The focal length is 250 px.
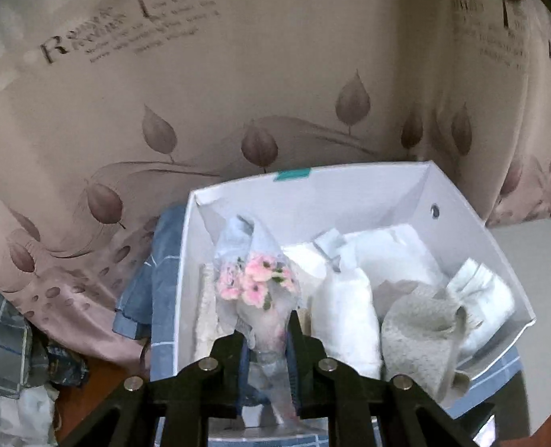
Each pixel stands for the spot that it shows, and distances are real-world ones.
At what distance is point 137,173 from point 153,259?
154 millimetres

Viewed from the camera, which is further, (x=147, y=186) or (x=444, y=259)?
(x=147, y=186)

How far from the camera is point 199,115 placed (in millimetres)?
326

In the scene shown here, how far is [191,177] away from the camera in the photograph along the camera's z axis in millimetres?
422

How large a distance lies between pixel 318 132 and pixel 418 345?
1.113 feet

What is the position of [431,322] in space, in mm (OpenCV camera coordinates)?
(93, 55, 115)

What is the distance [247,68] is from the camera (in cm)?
27.7

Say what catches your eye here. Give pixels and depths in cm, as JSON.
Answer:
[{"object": "white box", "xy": [471, 215], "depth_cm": 20.5}]

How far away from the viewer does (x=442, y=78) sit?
27.1cm

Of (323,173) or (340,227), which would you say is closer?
(323,173)

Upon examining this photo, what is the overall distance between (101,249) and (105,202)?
9.2cm

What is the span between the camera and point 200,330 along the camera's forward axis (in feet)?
0.559

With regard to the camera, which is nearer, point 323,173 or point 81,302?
point 323,173

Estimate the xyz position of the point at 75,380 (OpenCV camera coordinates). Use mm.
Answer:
(-746, 556, 532)

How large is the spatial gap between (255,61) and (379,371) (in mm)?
353

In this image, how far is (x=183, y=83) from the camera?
279 millimetres

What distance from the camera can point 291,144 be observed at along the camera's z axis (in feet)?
1.291

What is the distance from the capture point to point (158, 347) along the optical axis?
0.242 meters
